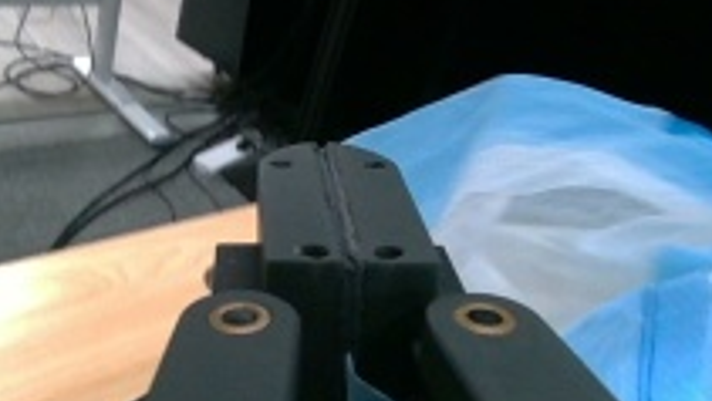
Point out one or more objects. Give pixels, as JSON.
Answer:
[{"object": "bag", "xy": [642, 244]}]

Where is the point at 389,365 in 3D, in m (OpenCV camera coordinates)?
(0.004, 0.021, 0.091)

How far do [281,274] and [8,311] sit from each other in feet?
1.485

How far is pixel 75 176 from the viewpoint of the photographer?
1.731 m

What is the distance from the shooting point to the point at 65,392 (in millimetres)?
433

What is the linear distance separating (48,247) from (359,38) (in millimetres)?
834

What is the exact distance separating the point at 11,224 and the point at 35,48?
0.899 metres

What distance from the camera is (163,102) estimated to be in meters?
2.176

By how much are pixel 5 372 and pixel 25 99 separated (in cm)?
171.7

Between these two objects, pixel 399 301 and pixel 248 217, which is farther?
pixel 248 217

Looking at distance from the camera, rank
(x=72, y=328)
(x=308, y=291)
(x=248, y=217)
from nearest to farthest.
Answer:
(x=308, y=291)
(x=72, y=328)
(x=248, y=217)

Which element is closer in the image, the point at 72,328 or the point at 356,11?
the point at 72,328

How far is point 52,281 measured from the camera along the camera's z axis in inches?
20.09

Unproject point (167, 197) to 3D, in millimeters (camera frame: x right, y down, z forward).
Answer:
(-469, -8, 1777)

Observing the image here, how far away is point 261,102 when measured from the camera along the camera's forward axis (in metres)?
2.044

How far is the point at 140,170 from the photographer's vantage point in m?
1.834

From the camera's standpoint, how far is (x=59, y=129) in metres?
1.872

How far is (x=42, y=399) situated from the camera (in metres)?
0.423
